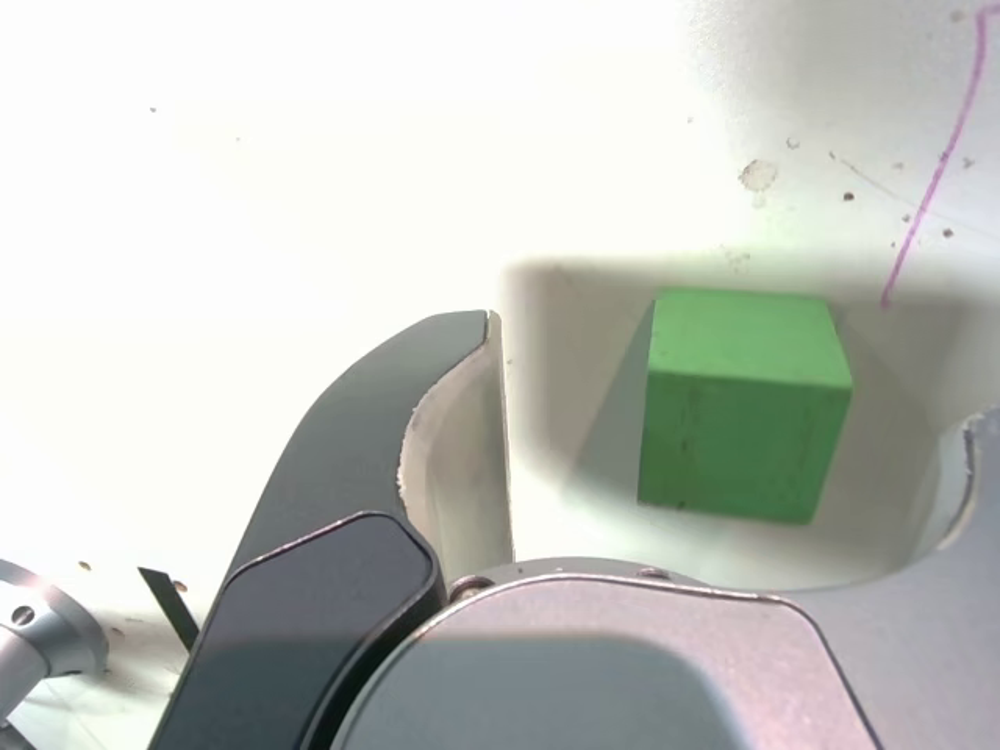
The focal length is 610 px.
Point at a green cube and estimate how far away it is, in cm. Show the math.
Location: (747, 383)
Edge pixels: (648, 393), (844, 414)
Apparent size = √((844 − 648)² + (414 − 393)²) = 197 px
Physical size ≈ 3.7 cm
Distance = focal length × physical size ÷ apparent size = 610 × 3.7 ÷ 197 = 11.5 cm
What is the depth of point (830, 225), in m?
0.138
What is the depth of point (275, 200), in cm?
17.5
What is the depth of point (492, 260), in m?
0.166
